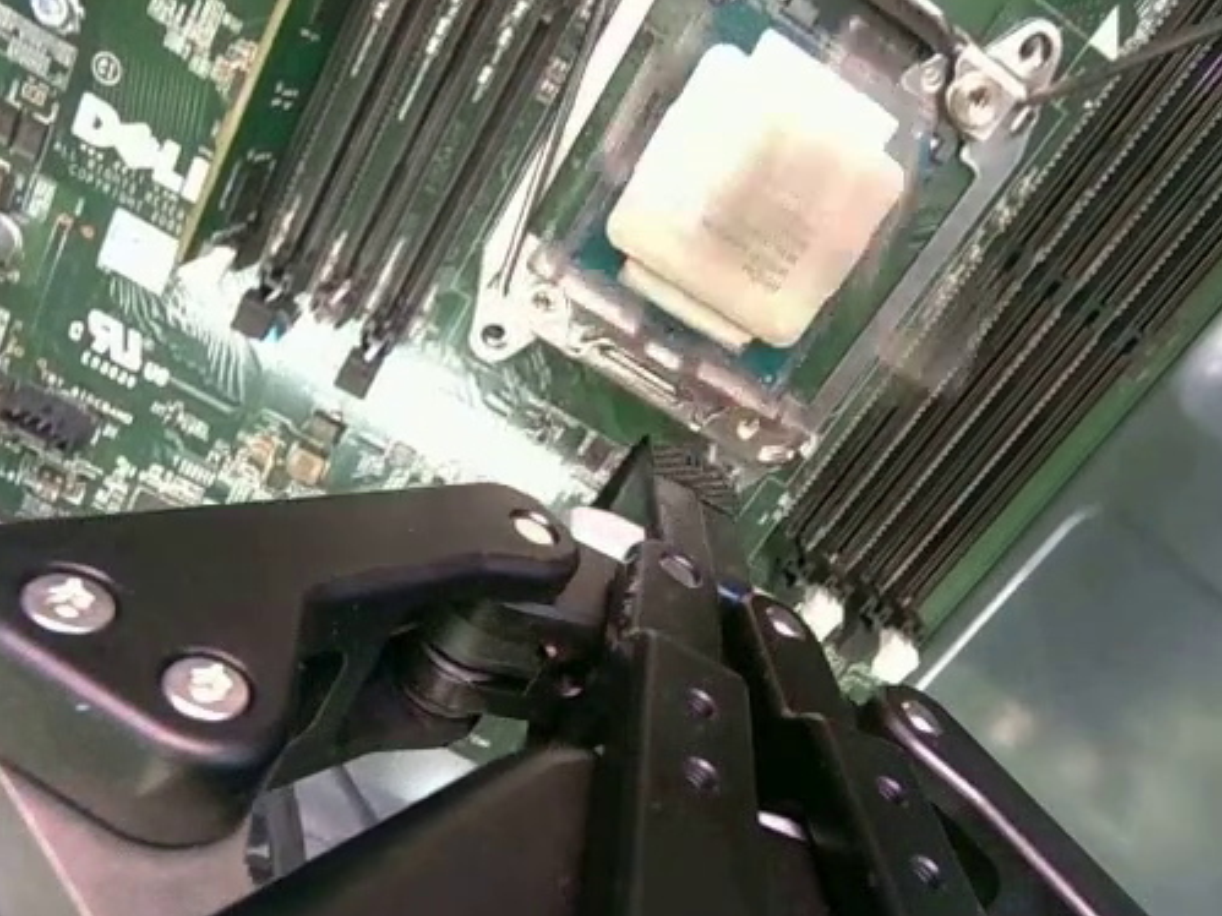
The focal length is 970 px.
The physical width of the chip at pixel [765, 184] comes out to 1.7 in.
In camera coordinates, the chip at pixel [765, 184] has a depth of 6.8 in.
